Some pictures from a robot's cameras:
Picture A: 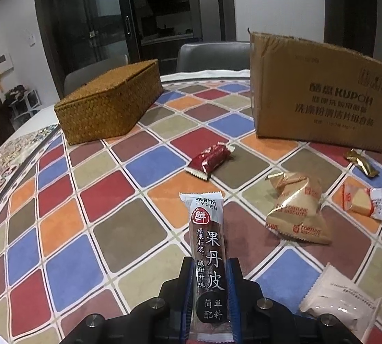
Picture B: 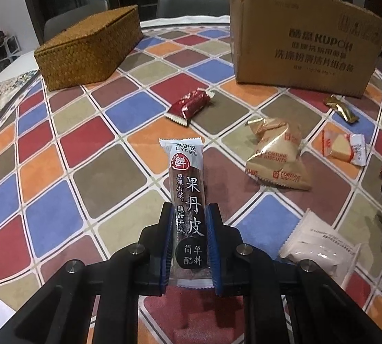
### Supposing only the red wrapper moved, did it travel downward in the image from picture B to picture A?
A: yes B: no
A

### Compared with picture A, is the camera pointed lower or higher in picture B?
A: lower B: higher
A

